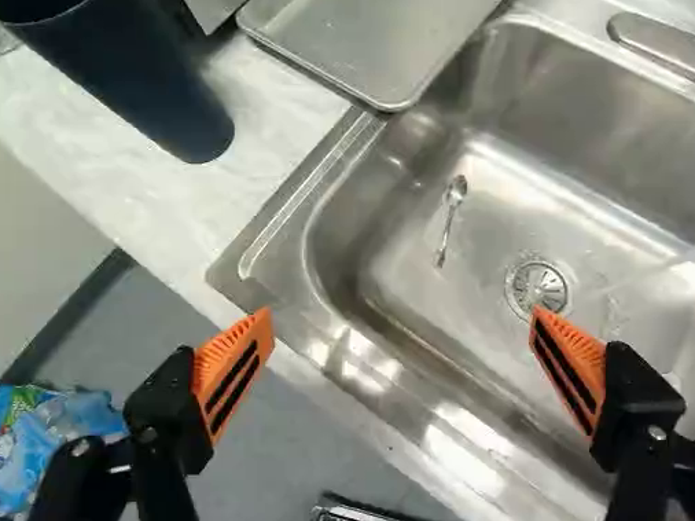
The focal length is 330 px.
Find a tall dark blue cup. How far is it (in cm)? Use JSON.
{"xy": [118, 51], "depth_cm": 20.7}
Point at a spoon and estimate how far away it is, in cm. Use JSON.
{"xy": [451, 217], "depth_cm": 52.2}
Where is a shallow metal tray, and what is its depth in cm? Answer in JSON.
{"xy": [379, 0], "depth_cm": 39.5}
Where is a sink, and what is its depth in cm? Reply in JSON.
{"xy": [346, 352], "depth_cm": 27.4}
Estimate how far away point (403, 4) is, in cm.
39.2
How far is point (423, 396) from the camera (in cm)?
26.2
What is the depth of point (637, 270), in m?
0.483
